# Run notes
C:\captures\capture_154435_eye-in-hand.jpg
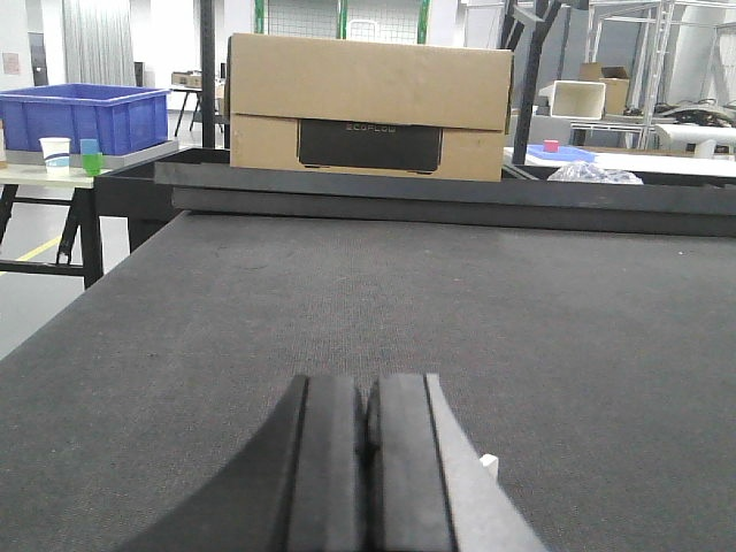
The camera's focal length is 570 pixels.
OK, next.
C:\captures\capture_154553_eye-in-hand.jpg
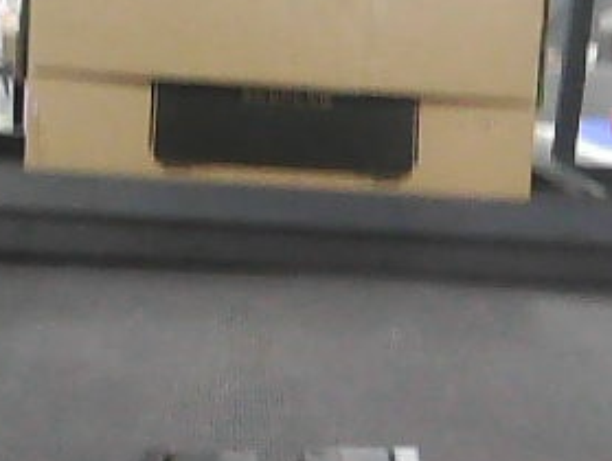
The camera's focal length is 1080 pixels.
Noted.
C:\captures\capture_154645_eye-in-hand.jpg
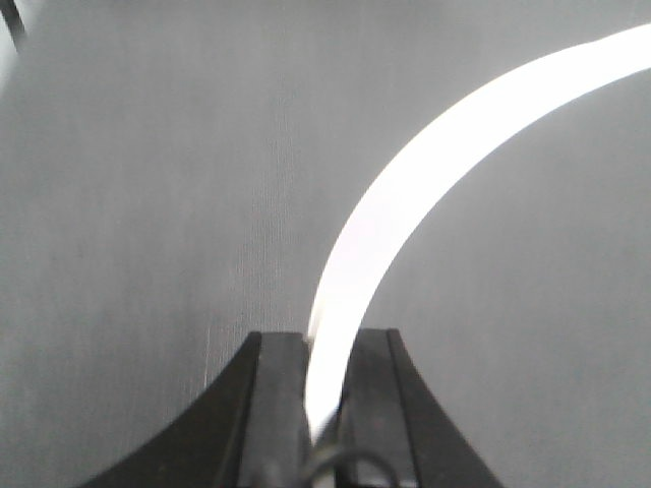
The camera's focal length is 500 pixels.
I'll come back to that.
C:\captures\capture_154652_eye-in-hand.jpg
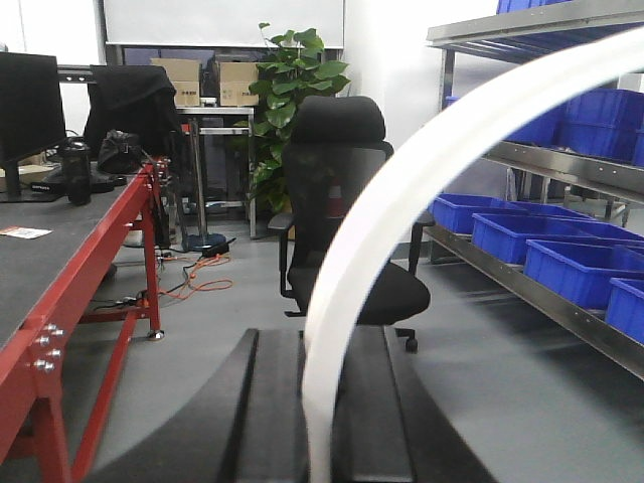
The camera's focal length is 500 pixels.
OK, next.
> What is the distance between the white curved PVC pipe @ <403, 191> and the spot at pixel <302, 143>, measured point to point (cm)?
Around 204.6 centimetres.
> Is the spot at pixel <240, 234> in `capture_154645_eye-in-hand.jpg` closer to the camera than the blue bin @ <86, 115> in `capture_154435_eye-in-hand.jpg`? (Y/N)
Y.
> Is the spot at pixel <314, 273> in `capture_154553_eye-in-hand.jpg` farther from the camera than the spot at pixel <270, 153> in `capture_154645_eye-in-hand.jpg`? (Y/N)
Y.
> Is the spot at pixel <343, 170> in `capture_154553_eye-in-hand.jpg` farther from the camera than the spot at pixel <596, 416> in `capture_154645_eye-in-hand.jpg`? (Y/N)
Y.
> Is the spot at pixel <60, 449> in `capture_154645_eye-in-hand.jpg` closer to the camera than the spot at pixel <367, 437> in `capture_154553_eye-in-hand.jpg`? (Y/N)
Y.
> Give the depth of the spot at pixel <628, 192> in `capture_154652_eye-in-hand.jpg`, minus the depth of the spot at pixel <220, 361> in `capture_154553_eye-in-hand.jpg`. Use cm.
83.1 centimetres.
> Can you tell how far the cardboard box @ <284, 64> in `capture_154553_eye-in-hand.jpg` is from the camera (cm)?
Around 94.3 centimetres.
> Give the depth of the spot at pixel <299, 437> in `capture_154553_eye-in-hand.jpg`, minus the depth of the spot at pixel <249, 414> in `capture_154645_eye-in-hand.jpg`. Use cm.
53.1 centimetres.
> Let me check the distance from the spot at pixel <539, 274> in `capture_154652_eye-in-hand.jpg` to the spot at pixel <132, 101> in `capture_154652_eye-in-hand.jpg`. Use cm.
Around 189.9 centimetres.
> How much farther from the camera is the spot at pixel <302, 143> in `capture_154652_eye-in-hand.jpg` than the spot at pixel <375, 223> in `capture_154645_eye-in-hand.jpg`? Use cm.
200.2 centimetres.
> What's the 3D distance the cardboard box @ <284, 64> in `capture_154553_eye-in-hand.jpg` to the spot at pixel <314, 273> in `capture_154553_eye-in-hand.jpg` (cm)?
Around 18.4 centimetres.
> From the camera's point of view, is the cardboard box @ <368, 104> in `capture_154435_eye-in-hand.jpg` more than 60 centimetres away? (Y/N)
Y.
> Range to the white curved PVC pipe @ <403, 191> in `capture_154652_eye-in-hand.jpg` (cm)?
Around 7.9 centimetres.
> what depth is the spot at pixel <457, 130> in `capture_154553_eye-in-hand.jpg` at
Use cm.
Around 96.6 centimetres.
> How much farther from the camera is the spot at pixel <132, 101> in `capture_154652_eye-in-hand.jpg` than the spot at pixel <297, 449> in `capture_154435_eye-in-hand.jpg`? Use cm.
218.8 centimetres.
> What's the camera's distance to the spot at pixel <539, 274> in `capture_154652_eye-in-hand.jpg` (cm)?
Around 202.7 centimetres.
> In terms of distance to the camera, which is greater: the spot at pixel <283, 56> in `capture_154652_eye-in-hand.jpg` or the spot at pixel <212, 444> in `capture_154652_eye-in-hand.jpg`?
The spot at pixel <283, 56> in `capture_154652_eye-in-hand.jpg`.
